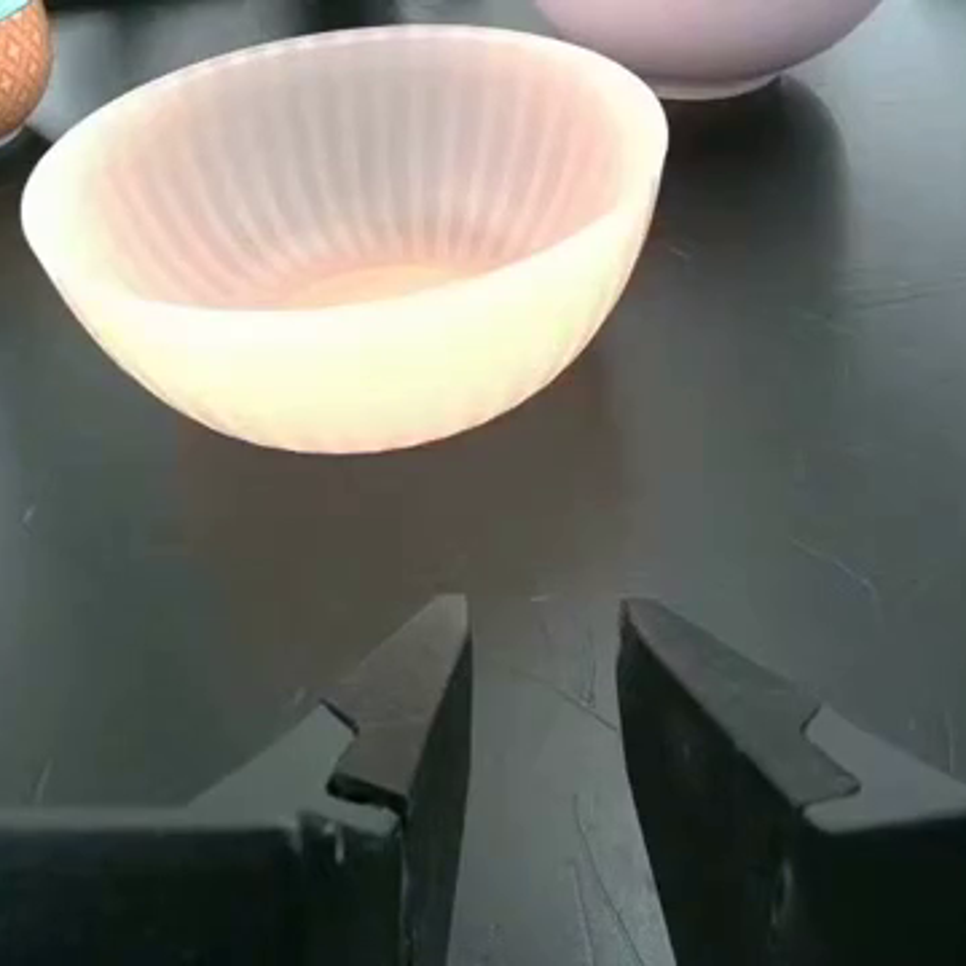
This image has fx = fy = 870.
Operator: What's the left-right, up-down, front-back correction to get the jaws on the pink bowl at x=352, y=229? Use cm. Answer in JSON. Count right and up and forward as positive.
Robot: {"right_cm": -4.4, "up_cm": 3.3, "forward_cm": 21.7}
